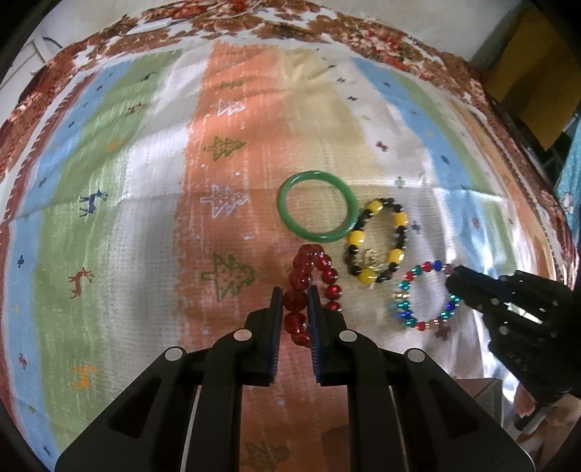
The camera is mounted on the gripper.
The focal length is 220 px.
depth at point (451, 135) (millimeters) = 352
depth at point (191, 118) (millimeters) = 216
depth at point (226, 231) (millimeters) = 176
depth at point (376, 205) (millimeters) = 209
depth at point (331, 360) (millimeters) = 70
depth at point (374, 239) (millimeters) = 202
